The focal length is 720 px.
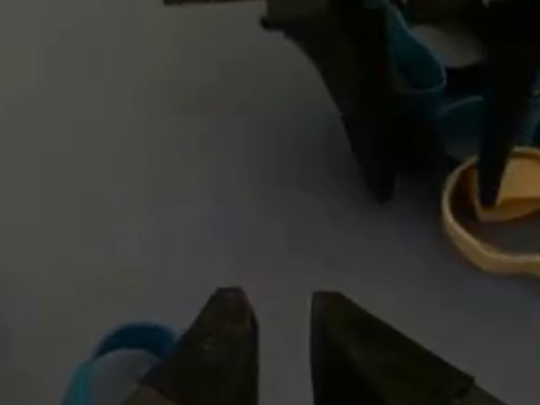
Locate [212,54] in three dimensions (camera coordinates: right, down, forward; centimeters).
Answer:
(-2.6, -6.6, 32.2)

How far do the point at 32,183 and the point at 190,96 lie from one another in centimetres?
7.7

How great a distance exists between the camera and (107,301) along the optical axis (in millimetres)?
236

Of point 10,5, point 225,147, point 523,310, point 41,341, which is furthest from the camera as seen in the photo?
point 10,5

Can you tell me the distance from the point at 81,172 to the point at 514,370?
167 mm

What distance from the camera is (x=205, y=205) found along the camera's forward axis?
0.266 metres

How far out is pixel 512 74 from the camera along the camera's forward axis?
0.229 meters

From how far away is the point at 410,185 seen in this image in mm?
283

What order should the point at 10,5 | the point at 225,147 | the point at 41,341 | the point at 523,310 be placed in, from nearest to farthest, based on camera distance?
1. the point at 41,341
2. the point at 523,310
3. the point at 225,147
4. the point at 10,5

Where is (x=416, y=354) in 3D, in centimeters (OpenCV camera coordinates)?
(1.7, 1.7, 8.3)

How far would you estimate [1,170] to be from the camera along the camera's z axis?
0.266m

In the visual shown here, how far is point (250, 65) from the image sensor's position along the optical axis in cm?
31.8

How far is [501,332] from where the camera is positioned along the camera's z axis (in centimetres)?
24.5

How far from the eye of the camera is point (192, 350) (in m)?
0.082

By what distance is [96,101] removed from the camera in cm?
29.5

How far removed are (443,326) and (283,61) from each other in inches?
5.52

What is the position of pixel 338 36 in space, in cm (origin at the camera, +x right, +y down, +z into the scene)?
(2.2, -5.5, 24.1)

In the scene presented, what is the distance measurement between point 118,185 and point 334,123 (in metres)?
0.093

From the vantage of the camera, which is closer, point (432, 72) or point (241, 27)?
point (432, 72)

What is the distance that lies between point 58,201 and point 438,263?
13.9cm

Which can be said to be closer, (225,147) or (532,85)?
(532,85)

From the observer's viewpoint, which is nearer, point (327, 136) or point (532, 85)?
point (532, 85)

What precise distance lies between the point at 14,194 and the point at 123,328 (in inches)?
3.00
